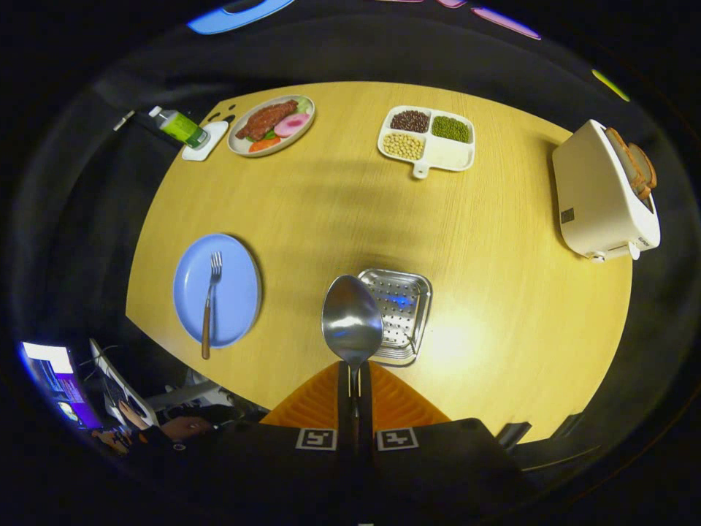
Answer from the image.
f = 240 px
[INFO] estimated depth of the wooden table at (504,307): 27.5 centimetres
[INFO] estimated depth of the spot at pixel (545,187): 28.8 centimetres
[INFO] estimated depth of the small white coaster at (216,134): 48.9 centimetres
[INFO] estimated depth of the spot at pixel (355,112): 40.9 centimetres
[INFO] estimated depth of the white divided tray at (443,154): 33.4 centimetres
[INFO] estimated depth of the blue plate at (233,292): 36.3 centimetres
